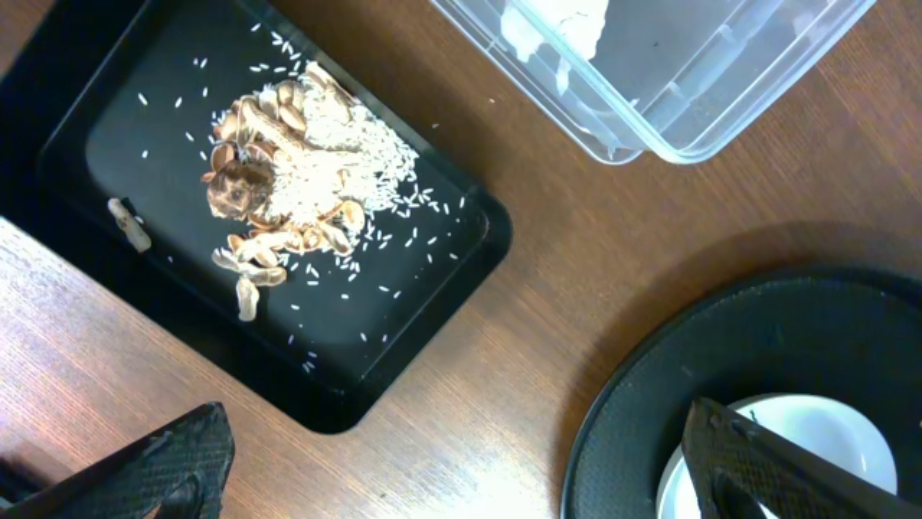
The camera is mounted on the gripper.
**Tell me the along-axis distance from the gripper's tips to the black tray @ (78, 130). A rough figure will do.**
around 22 centimeters

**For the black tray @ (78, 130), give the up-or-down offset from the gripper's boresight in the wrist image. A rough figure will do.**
up: 2 centimeters

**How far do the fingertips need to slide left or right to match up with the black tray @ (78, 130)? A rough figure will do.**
left: 24 centimeters

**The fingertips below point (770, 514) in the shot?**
no

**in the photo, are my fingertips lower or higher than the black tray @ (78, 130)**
lower

